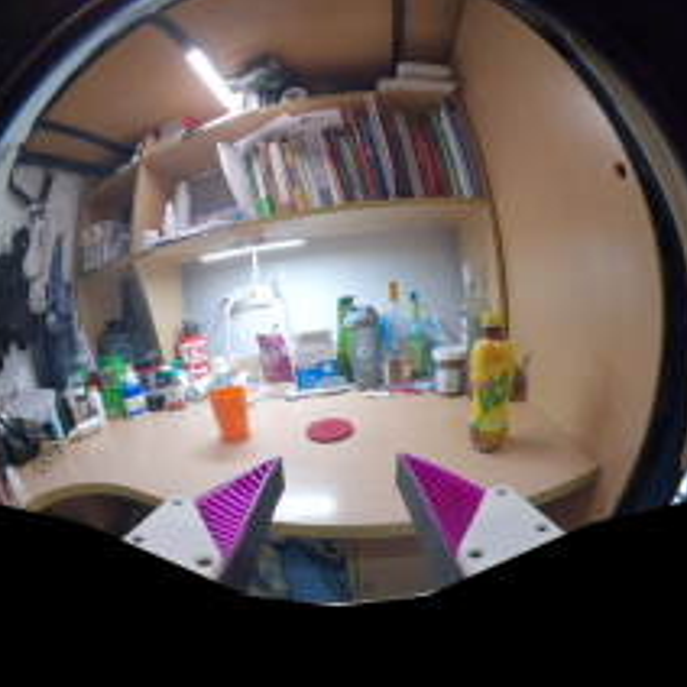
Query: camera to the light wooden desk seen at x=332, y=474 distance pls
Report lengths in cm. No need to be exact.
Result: About 38 cm from the camera.
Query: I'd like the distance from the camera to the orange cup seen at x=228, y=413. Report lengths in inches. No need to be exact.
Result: Approximately 19 in.
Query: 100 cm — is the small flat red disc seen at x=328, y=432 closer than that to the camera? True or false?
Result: true
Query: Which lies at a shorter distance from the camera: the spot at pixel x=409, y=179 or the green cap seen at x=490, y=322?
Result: It looks like the green cap seen at x=490, y=322 is nearer.
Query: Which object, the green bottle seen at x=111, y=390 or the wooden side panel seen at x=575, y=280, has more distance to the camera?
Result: The green bottle sits farther back.
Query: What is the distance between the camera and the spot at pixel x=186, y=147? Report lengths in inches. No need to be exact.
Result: It's roughly 24 in from the lens.
